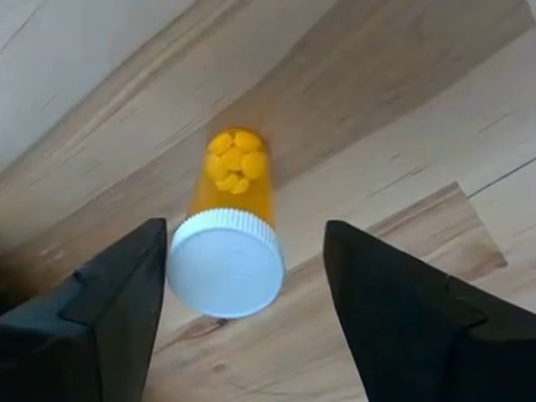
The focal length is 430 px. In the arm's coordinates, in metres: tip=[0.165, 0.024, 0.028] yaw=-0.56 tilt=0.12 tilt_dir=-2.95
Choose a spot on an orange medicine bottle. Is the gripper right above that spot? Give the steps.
Orange medicine bottle: at (236, 189)
Where the gripper would land: (254, 241)
Gap right in the picture ~ -0.005 m
Gap up in the picture ~ 0.008 m
Picture right, in the arm's axes = (cos(yaw), sin(yaw)) = (cos(-0.56), sin(-0.56)) = (0.847, -0.531)
Picture up, in the arm's axes = (-sin(yaw), cos(yaw)) = (0.531, 0.847)
Move = gap right * picture right + gap up * picture up = -0.005 * (0.847, -0.531) + 0.008 * (0.531, 0.847) = (0.000, 0.009) m
Goal = tip + move = (0.165, 0.024) + (0.000, 0.009) = (0.165, 0.033) m
Length of the move = sqrt(0.000**2 + 0.009**2) = 0.009 m
Lined up (within 0.02 m)? 0.009 < 0.02, so yes
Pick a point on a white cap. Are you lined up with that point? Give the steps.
White cap: at (225, 265)
Where the gripper would land: (254, 241)
Gap right in the picture ~ -0.006 m
Gap up in the picture ~ 0.006 m (measured in the arm's xy plane; from this camera angle, the point appears below the landing spot)
Picture right, in the arm's axes = (cos(yaw), sin(yaw)) = (cos(-0.56), sin(-0.56)) = (0.847, -0.531)
Picture up, in the arm's axes = (-sin(yaw), cos(yaw)) = (0.531, 0.847)
Move = gap right * picture right + gap up * picture up = -0.006 * (0.847, -0.531) + 0.006 * (0.531, 0.847) = (-0.002, 0.008) m
Goal = tip + move = (0.165, 0.024) + (-0.002, 0.008) = (0.163, 0.032) m
Length of the move = sqrt((-0.002)**2 + 0.008**2) = 0.008 m
Lined up (within 0.02 m)? 0.008 < 0.02, so yes
